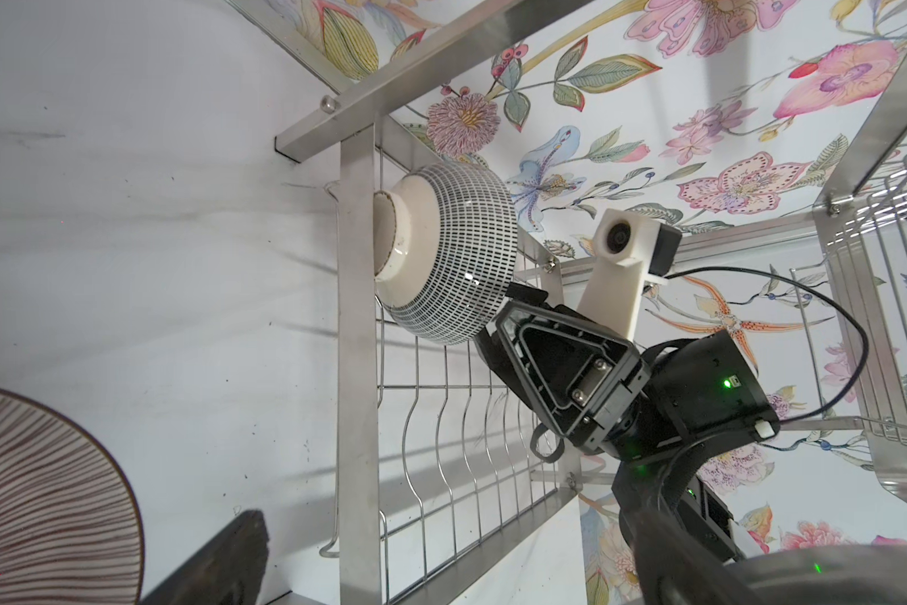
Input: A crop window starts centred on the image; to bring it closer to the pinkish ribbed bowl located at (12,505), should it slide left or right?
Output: left
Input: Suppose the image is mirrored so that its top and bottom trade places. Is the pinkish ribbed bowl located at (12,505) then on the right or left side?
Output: left
